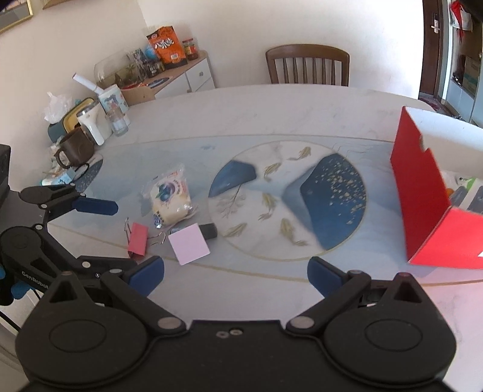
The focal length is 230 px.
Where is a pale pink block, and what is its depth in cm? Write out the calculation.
Location: (188, 244)
Edge pixels: (182, 229), (195, 259)
Size in the image = √((195 - 182)² + (259 - 229)²) = 33 px
Physical size ≈ 4.2 cm
Distance = focal length × physical size / size in the image = 230 × 4.2 / 33 = 29.3 cm
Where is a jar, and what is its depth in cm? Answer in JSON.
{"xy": [190, 49], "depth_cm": 105.2}
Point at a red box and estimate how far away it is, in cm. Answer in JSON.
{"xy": [421, 187], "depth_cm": 19.6}
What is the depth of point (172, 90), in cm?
89.1
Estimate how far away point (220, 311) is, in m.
0.233
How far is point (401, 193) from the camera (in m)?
0.266
